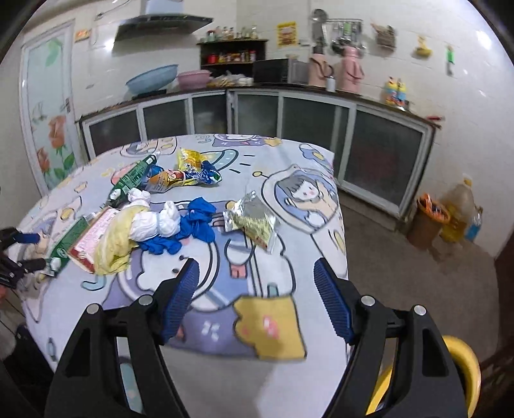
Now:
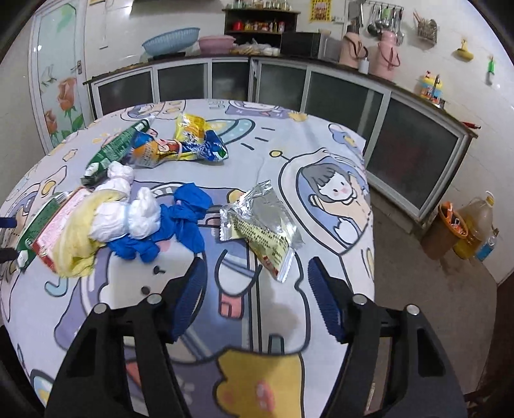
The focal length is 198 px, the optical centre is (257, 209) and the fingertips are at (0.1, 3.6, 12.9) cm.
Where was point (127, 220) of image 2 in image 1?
[159, 223]
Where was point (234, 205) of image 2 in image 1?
[231, 210]
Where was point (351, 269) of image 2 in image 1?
[321, 242]
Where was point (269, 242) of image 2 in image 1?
[258, 226]
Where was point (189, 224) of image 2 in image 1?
[203, 224]
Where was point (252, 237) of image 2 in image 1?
[247, 225]
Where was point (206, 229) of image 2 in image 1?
[214, 228]
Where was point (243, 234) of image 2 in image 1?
[241, 225]
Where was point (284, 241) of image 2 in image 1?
[268, 225]
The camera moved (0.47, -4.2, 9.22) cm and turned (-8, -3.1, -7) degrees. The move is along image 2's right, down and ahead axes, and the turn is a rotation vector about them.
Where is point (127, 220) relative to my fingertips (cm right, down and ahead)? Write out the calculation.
Match in image 1: (159, 223)
Lens distortion: too large to triangulate
Depth ≈ 15.9 cm
Right of the camera ≈ -12.3 cm
Down from the camera ≈ 1.0 cm
From the fingertips = (right, down, depth) − fingertips = (-12.3, 1.0, 15.9) − (0.1, 3.6, 12.9) = (-12.4, -2.6, 3.0) cm
Is that point where the fingertips would close? no
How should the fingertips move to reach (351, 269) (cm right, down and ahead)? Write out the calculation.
Match in image 1: (321, 242)
Lens distortion: too large to triangulate
Depth ≈ 18.6 cm
Right of the camera ≈ 10.0 cm
Down from the camera ≈ 6.4 cm
From the fingertips = (right, down, depth) − fingertips = (10.0, 6.4, 18.6) − (0.1, 3.6, 12.9) = (9.9, 2.8, 5.7) cm
Is that point where the fingertips would close? no
